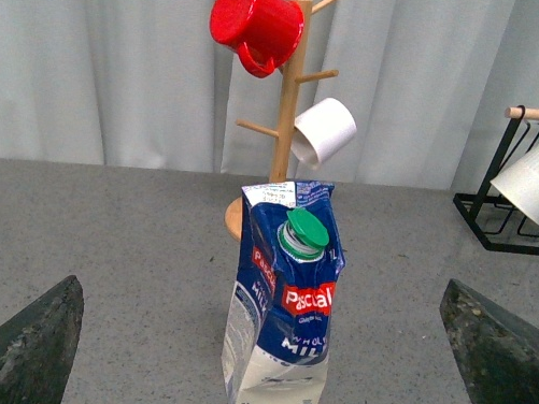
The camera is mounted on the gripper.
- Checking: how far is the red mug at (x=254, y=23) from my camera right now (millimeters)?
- 397 millimeters
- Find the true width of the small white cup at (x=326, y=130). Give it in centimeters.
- 8.5 centimeters
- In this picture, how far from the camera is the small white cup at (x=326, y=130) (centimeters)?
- 51.6 centimeters
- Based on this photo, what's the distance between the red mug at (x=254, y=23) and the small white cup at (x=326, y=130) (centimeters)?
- 17.2 centimeters
